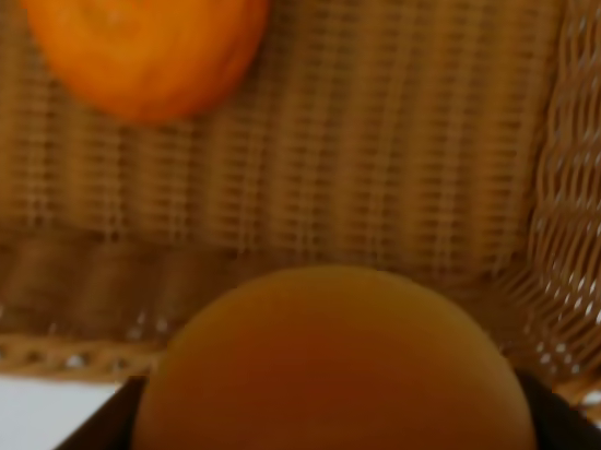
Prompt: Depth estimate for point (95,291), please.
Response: 22.2 cm.

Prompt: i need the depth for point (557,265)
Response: 24.5 cm.

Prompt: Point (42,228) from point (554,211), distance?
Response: 19.4 cm.

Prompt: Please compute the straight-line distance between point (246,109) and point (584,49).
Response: 12.9 cm.

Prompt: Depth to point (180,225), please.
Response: 25.2 cm.

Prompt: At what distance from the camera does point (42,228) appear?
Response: 24.8 cm.

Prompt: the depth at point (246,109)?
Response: 25.3 cm.

